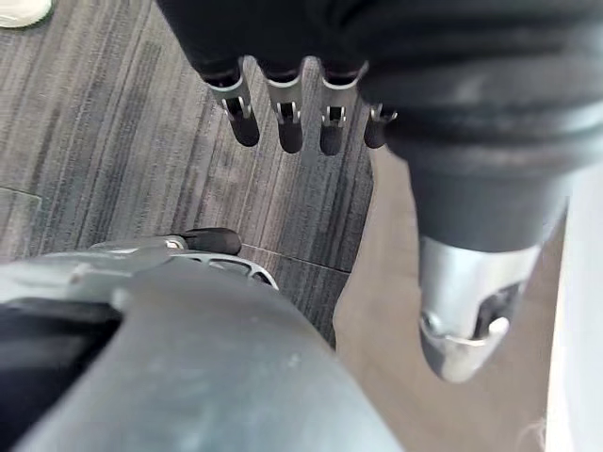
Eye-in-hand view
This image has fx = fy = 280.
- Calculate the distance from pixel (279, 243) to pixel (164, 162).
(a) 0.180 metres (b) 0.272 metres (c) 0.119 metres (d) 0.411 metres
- (b)
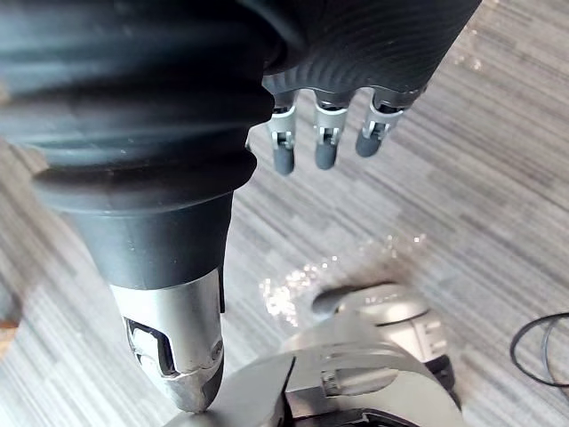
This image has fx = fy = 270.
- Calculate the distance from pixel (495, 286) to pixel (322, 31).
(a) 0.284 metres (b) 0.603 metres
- (b)
